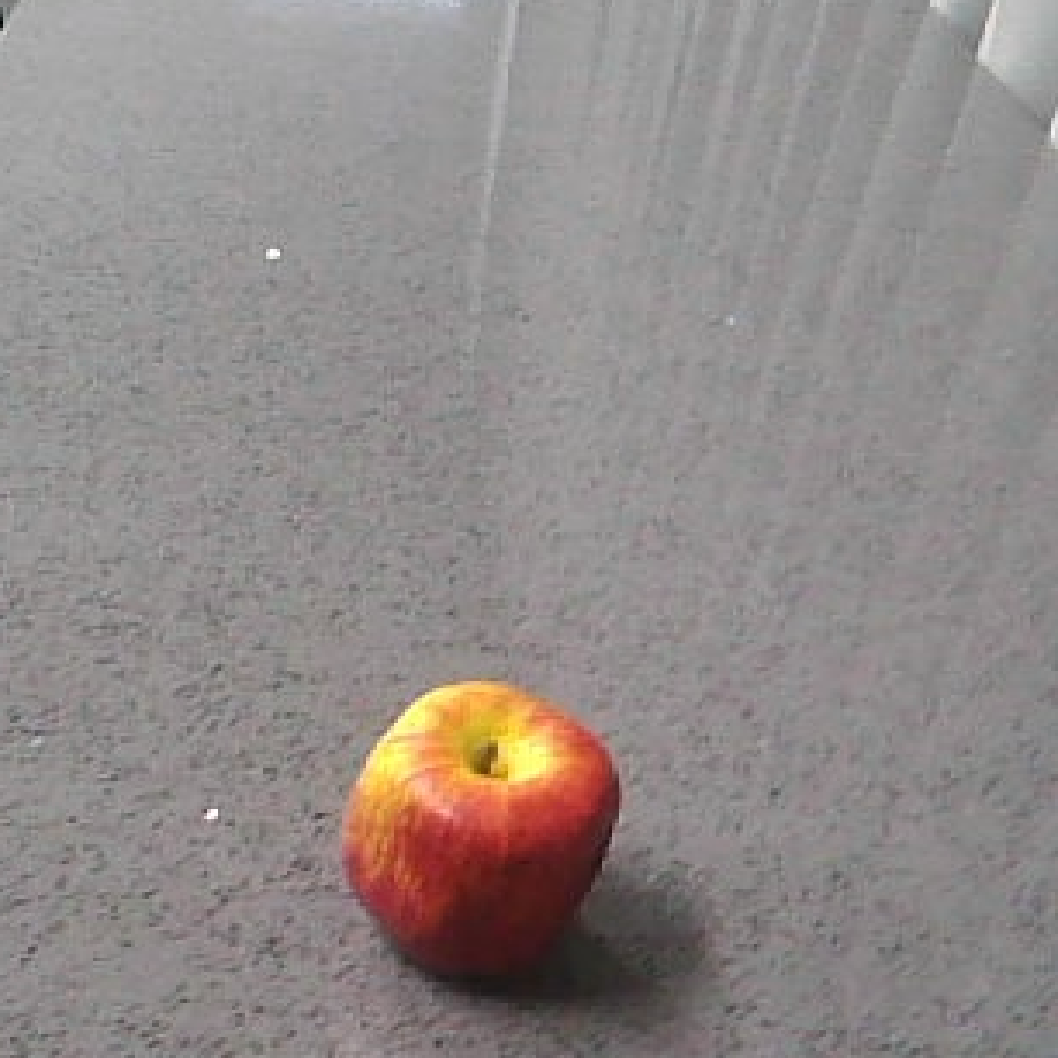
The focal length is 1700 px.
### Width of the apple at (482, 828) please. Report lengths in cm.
~6.6 centimeters.

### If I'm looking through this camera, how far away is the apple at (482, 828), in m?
~0.418 meters.

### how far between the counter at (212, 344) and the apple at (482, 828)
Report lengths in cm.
~40.0 centimeters.

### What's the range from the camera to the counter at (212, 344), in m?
~0.752 meters.

